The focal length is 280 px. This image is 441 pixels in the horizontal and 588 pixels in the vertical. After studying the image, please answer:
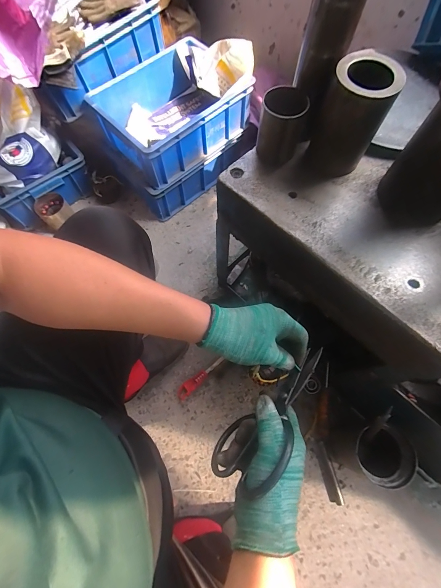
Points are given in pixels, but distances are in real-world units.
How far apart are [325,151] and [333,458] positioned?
709mm

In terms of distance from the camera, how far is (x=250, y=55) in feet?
2.442

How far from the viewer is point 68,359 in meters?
0.410

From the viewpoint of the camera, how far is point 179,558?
14.76 inches

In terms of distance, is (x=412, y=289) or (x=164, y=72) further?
(x=164, y=72)

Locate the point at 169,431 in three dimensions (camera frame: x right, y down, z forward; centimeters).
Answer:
(-13.4, 36.4, 73.9)

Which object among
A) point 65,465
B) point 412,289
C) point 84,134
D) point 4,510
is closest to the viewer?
point 4,510

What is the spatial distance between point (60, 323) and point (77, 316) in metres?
0.027

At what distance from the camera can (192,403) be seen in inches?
30.00

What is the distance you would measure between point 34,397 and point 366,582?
831mm

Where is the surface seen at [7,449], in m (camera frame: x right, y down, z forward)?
(-0.178, 0.130, 0.234)

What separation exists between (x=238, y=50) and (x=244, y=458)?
93.8 centimetres

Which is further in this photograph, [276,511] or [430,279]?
[430,279]

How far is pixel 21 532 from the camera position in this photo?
201 mm

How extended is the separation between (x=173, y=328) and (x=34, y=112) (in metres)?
0.816

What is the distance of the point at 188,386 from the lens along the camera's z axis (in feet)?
2.518

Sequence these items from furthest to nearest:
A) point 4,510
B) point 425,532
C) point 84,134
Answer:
point 84,134 → point 425,532 → point 4,510

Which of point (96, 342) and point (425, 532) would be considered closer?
point (96, 342)

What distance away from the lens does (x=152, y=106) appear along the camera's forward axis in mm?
927

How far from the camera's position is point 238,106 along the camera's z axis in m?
0.829

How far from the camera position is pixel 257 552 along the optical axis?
10.02 inches

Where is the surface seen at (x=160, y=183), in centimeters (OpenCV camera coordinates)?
(-17.4, -32.1, 81.4)
